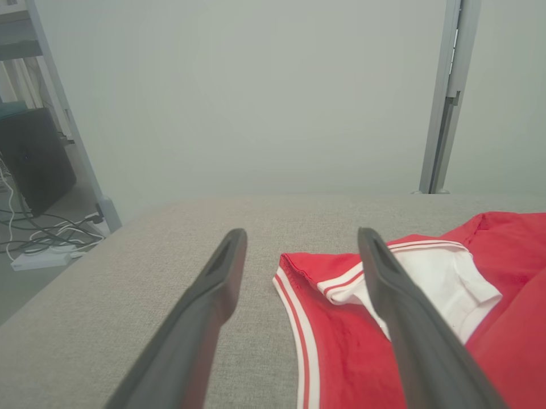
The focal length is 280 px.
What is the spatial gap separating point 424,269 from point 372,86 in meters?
0.574

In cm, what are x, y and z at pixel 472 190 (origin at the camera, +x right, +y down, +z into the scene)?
(57.3, -4.4, 73.7)

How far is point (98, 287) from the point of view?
32.1cm

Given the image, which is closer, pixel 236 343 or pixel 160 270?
pixel 236 343

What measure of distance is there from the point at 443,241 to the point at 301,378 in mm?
181

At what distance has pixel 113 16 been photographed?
27.85 inches

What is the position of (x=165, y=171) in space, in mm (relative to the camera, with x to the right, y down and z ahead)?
(-316, -98, 873)

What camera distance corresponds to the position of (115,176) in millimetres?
913

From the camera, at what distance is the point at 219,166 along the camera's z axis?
83.4 centimetres

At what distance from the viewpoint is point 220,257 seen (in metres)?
0.088

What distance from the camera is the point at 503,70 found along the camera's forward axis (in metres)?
0.598

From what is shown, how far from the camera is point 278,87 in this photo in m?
0.709

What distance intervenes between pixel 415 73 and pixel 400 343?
73.5 cm

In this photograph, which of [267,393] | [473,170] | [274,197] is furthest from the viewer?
[473,170]

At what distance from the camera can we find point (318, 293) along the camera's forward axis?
243mm

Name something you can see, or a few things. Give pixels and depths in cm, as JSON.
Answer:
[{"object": "black box", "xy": [34, 158], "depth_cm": 157.0}]

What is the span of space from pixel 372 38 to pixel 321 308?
2.091ft

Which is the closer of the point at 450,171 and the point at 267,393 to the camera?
the point at 267,393
